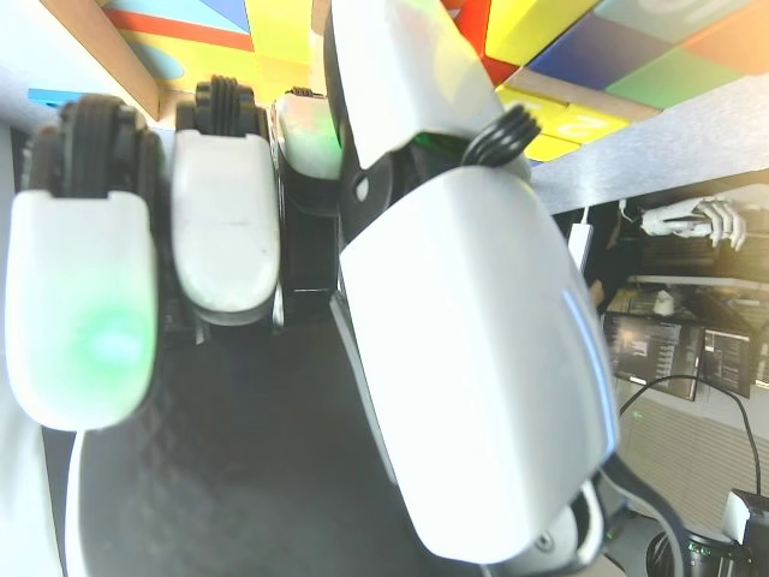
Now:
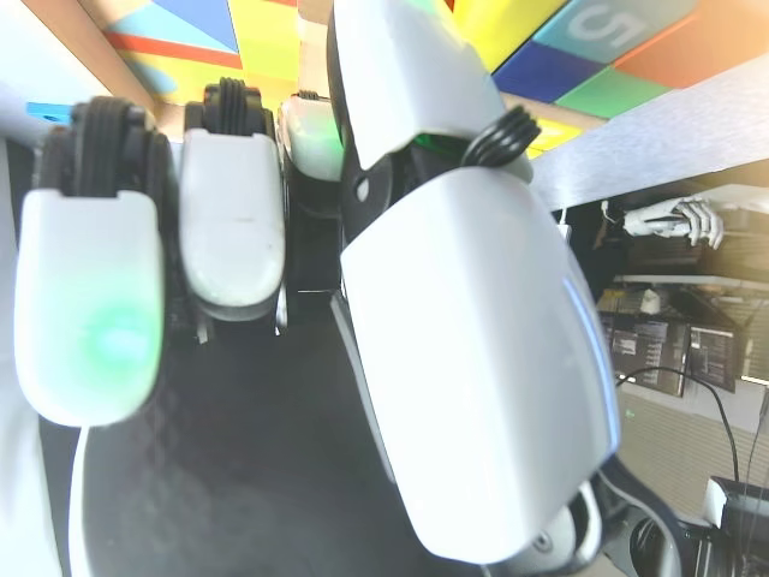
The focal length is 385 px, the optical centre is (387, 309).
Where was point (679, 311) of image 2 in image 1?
[693, 314]
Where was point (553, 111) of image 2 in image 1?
[602, 99]
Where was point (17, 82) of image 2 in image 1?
[17, 67]
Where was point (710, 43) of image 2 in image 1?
out of view
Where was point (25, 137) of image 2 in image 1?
[27, 125]
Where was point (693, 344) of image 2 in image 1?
[707, 347]
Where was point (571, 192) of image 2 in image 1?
[595, 190]
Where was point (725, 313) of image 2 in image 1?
[741, 316]
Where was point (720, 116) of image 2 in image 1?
out of view
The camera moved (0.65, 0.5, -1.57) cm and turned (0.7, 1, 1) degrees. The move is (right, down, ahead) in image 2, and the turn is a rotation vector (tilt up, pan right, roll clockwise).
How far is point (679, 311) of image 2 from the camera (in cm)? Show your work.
Match in image 1: (693, 314)
Lens distortion: too large to triangulate
Depth by eye ≈ 154.1 cm
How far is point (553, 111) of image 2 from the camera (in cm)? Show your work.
Match in image 1: (602, 99)
Lens distortion: too large to triangulate
Depth by eye ≈ 15.2 cm
